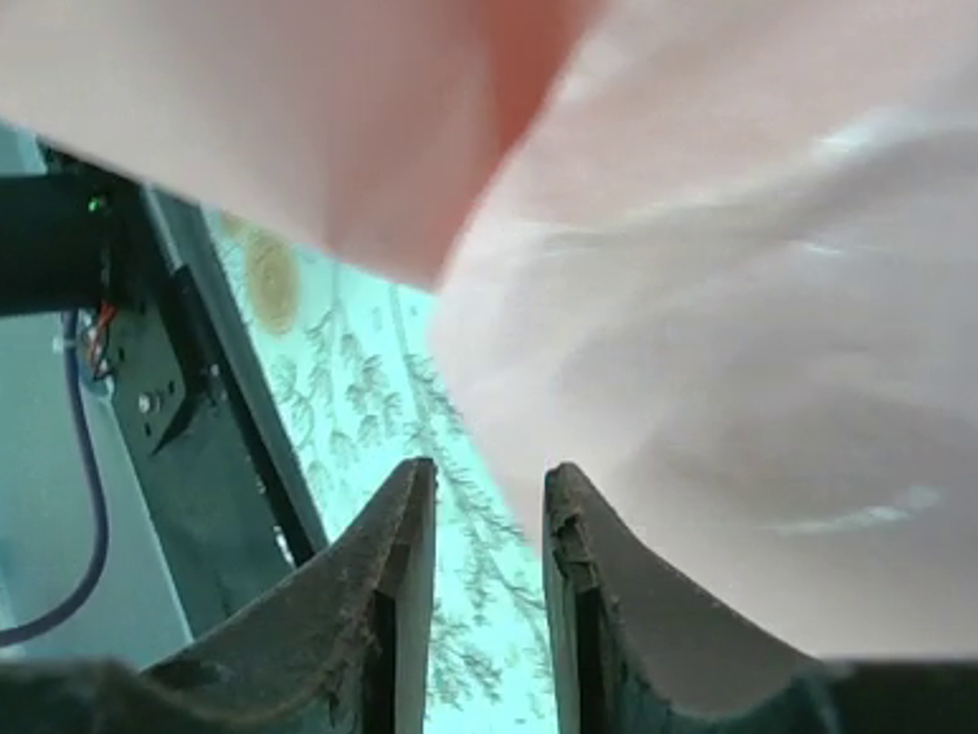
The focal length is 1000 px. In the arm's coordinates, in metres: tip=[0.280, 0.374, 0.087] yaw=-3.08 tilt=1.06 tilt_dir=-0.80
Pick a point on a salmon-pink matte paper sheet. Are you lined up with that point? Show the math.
Salmon-pink matte paper sheet: pixel (827, 125)
Spot straight below the gripper: (794, 407)
Offset right in the picture ~ 0.008 m
Offset up in the picture ~ 0.057 m
Picture right, in the arm's axes = (cos(yaw), sin(yaw)) = (cos(-3.08), sin(-3.08)) = (-0.998, -0.062)
Picture up, in the arm's axes = (-sin(yaw), cos(yaw)) = (0.062, -0.998)
Move = offset right * picture right + offset up * picture up = 0.008 * (-0.998, -0.062) + 0.057 * (0.062, -0.998) = (-0.004, -0.057) m
Target = tip + move = (0.280, 0.374) + (-0.004, -0.057) = (0.276, 0.317) m
Length of the move = sqrt((-0.004)**2 + (-0.057)**2) = 0.057 m
Lined up (within 0.02 m)? 0.057 >= 0.02, so no
